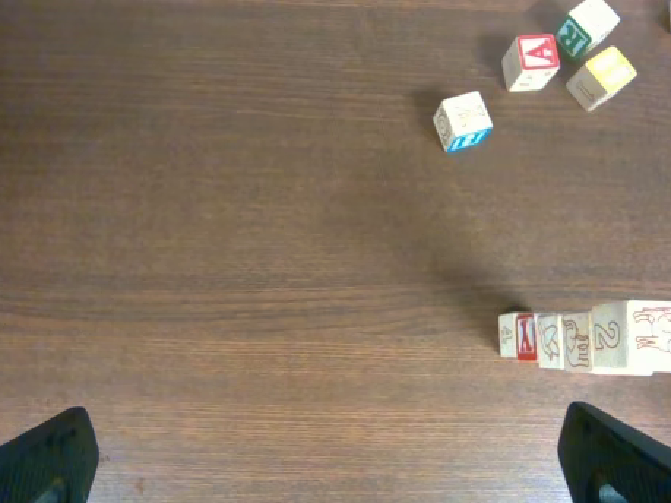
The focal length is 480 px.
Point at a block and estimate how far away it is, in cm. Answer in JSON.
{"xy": [462, 116], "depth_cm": 35.1}
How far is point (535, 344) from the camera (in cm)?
29.1
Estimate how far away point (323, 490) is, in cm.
32.9
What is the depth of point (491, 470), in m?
0.335
